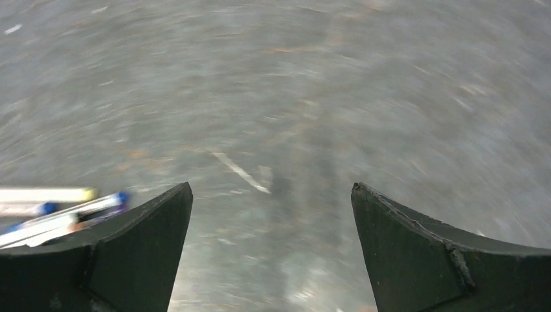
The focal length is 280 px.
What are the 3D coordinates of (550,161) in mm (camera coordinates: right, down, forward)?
(263, 4, 266)

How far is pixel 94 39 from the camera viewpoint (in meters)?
0.312

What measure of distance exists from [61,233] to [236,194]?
0.153 m

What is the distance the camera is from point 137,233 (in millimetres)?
90

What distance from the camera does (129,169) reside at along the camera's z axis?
27.1 centimetres

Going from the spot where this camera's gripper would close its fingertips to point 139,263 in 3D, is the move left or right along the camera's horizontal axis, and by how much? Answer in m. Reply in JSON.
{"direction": "left", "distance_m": 0.043}

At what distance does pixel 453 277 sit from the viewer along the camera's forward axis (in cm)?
6.5

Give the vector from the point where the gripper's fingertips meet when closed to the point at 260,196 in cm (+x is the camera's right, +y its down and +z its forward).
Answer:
(-1.1, 2.0, 11.3)

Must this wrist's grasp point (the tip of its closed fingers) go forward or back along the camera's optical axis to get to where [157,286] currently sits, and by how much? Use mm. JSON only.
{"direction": "back", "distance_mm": 44}

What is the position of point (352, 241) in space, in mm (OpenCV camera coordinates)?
(70, 75, 250)

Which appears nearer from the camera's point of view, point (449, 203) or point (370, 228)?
point (370, 228)

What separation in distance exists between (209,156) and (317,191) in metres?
0.109

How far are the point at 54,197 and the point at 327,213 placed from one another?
0.254 meters

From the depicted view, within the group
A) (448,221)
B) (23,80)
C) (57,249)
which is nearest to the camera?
(57,249)

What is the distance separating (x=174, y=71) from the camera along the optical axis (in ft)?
0.980

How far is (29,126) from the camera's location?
0.286 m

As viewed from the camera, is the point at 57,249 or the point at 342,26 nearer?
the point at 57,249

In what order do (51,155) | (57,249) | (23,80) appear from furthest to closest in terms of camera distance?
(23,80), (51,155), (57,249)

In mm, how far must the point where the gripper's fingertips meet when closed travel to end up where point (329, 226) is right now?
125

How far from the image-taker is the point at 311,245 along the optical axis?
25.0 centimetres

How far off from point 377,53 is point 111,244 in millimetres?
303

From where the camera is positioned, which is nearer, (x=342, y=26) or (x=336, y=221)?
(x=336, y=221)

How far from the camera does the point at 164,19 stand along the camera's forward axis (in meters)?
0.317

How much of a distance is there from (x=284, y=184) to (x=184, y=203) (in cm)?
13.9

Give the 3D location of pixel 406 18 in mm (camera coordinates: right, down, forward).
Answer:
(147, -154, 310)

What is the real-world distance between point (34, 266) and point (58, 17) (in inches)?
15.07

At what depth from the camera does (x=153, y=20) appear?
316 mm
